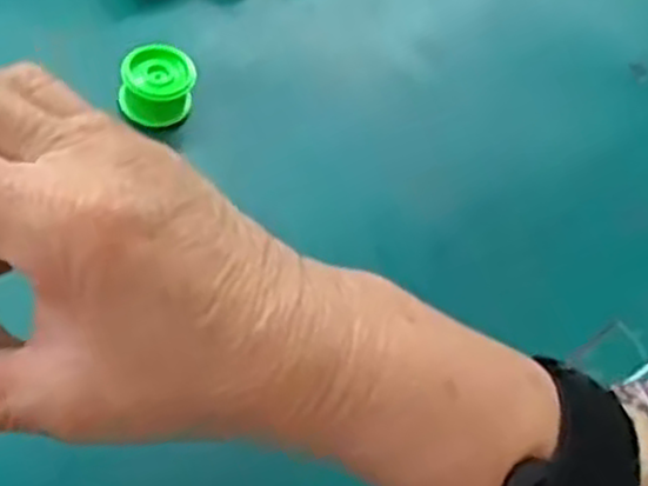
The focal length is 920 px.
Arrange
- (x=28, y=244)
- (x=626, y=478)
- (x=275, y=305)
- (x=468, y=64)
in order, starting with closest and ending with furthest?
(x=28, y=244) → (x=275, y=305) → (x=626, y=478) → (x=468, y=64)

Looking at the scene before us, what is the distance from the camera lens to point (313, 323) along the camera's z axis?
0.225 meters

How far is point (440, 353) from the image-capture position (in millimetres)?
242

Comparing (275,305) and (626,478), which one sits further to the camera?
(626,478)

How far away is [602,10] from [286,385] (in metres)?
0.388

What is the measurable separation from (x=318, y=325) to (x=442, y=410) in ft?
0.119

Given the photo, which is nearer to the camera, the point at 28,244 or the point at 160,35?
the point at 28,244

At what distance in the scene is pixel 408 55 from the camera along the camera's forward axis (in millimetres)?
492

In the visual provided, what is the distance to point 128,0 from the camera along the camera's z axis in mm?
466

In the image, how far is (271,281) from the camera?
226mm

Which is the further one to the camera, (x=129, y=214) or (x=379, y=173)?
(x=379, y=173)

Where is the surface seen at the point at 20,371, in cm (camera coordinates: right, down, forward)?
(-7.3, 3.1, 21.2)

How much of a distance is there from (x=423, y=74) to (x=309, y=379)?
29.5 cm

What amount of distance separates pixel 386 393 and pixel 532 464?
1.67 inches

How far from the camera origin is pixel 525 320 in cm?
43.0

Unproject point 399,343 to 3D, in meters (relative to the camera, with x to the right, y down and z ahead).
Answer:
(0.017, 0.025, 0.236)

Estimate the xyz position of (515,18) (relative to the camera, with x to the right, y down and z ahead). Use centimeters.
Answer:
(9.7, -11.9, 52.1)

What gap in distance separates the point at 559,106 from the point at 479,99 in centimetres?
4.0

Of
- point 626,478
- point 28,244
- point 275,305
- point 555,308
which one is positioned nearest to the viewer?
point 28,244

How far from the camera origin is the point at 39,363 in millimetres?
212

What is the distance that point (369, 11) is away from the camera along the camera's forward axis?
50.6 centimetres

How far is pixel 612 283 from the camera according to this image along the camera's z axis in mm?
447
